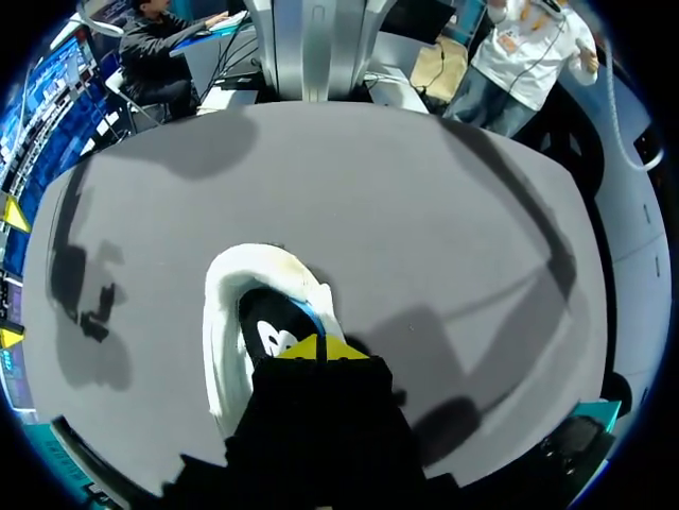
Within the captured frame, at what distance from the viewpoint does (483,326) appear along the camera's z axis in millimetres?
202

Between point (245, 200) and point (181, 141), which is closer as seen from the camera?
point (245, 200)

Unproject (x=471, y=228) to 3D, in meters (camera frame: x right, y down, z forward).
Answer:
(0.173, -0.032, 0.241)

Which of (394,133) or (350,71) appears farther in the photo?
(350,71)

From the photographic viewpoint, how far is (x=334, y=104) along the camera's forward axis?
0.29m

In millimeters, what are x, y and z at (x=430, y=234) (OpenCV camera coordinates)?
(108, -22, 232)

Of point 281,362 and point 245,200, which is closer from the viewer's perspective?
point 281,362

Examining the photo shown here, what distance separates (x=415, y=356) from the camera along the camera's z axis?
0.620 feet

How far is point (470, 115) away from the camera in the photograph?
0.76 meters

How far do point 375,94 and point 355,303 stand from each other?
784 millimetres

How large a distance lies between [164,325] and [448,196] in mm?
360

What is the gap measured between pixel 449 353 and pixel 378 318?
0.289 ft

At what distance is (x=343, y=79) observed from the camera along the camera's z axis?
1.688ft

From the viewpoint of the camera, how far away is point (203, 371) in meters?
0.17

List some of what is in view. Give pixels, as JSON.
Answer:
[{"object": "shoe", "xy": [223, 340]}]

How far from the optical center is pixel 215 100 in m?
0.59

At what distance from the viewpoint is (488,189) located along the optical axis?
267 millimetres

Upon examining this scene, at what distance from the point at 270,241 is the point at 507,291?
0.29m
